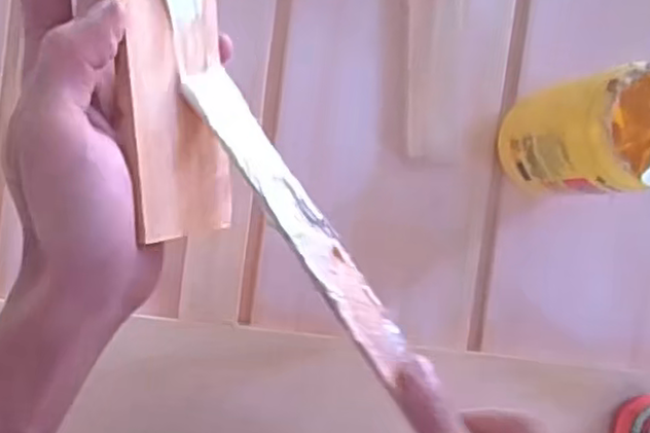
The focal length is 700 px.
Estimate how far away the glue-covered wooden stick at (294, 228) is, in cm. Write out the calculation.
Edge pixels: (198, 74), (401, 368)
Real span ~ 14.7 cm
Apparent span = sqrt((401 - 198)**2 + (368 - 74)**2) = 357 px
Depth = focal length * real span / apparent span = 700 * 14.7 / 357 = 28.8 cm
